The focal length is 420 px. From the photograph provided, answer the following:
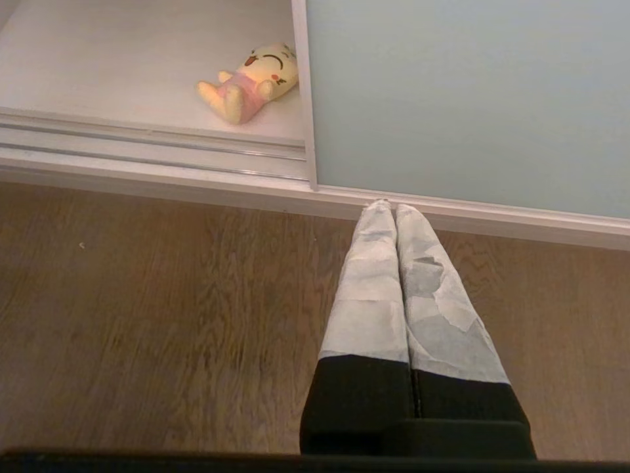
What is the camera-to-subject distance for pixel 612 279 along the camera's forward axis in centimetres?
69.6

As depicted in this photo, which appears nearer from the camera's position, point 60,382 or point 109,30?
point 60,382

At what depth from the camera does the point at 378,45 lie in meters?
0.43

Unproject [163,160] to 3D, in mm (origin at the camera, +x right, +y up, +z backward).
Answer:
(-255, 129, -740)

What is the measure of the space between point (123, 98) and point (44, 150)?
0.513 ft

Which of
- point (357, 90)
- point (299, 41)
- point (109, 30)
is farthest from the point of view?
point (109, 30)

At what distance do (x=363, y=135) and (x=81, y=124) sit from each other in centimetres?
52.1

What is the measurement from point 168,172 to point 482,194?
0.52 metres

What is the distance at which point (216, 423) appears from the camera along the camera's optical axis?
62.7 cm

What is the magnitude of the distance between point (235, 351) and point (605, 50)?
0.61 m

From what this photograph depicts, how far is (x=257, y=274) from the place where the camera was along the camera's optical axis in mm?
721

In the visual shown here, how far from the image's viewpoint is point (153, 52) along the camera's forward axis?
82.9 cm

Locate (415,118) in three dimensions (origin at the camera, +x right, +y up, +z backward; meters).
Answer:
(0.125, 0.148, -0.521)

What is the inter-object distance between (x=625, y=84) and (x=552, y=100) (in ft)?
0.24

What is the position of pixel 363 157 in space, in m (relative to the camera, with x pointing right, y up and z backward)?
(0.071, 0.114, -0.606)

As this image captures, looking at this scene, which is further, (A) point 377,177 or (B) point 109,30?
(B) point 109,30

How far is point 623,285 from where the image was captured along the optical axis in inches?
27.23

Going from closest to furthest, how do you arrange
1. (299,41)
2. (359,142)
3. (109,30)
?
(299,41), (359,142), (109,30)

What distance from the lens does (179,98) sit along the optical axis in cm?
78.3

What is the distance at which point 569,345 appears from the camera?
65.4cm

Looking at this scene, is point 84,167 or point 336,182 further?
point 84,167

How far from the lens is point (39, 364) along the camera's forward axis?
67.1 cm

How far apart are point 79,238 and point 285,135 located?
1.296 ft
